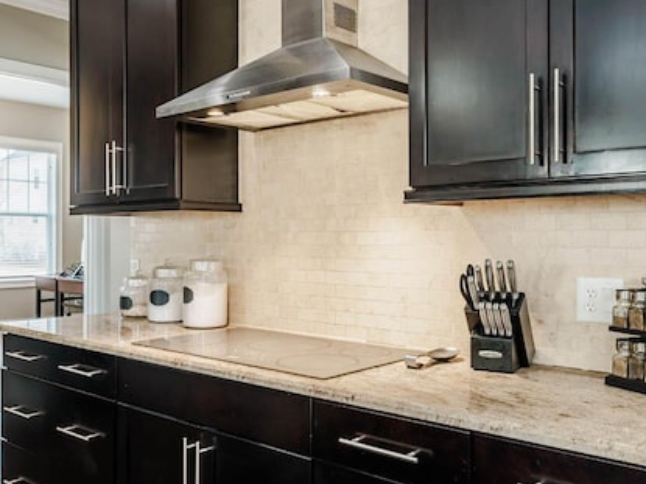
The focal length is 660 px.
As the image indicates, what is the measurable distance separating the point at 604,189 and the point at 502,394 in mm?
550

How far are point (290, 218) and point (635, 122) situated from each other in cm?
147

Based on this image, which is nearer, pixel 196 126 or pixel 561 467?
pixel 561 467

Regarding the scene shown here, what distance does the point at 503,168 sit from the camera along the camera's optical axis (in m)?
1.70

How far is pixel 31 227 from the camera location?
8193 mm

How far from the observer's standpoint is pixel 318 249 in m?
2.55

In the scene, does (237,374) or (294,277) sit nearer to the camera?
(237,374)

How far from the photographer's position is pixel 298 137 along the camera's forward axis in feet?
8.59

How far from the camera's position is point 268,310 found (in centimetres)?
275

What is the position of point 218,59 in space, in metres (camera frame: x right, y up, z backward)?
(-0.44, 0.77, -2.79)

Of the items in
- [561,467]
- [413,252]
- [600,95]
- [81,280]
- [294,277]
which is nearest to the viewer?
[561,467]

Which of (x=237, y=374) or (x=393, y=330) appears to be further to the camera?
(x=393, y=330)

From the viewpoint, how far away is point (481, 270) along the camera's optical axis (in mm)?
2018

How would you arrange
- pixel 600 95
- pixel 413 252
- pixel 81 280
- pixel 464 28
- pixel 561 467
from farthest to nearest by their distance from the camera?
pixel 81 280 → pixel 413 252 → pixel 464 28 → pixel 600 95 → pixel 561 467

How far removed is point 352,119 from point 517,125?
0.86 meters

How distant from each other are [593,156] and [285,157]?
139 centimetres

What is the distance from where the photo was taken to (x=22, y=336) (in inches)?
110

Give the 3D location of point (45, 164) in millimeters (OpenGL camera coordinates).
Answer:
(-3444, 970, -8318)

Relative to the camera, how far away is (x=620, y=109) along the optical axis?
149 centimetres

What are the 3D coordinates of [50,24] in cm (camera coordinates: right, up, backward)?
(-204, 164, -501)

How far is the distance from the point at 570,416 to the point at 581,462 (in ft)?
0.49

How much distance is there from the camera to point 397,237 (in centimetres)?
228

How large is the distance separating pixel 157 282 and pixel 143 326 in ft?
0.67
